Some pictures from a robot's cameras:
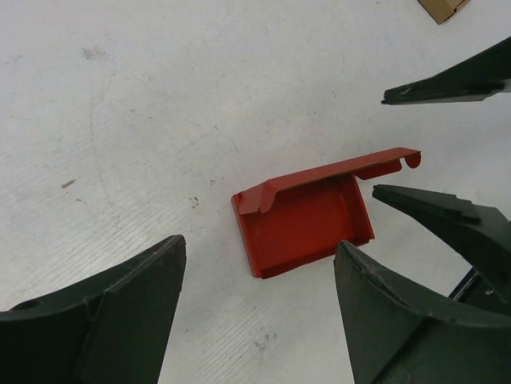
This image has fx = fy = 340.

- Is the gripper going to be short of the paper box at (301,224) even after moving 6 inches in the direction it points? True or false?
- False.
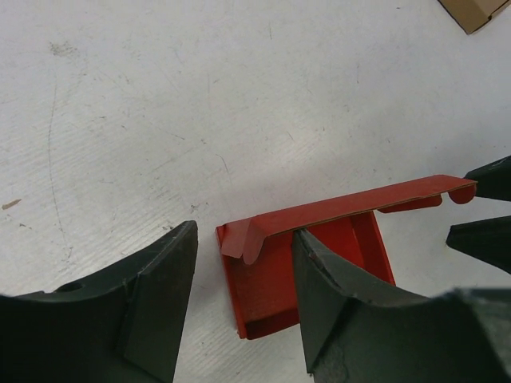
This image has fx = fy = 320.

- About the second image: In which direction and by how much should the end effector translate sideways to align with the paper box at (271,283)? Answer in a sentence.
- I need to move sideways to line up with the paper box at (271,283), and the move is 0.8 inches right.
